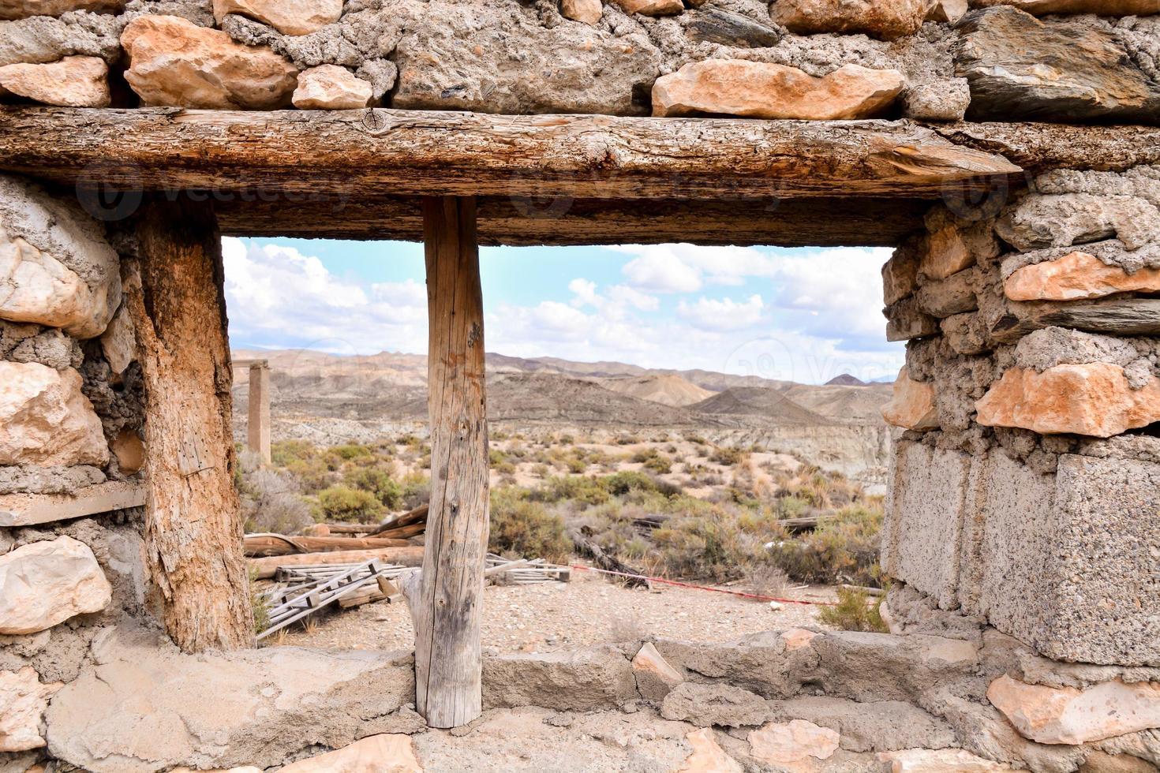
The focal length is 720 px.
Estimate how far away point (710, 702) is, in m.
2.391
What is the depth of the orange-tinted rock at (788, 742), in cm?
229.9
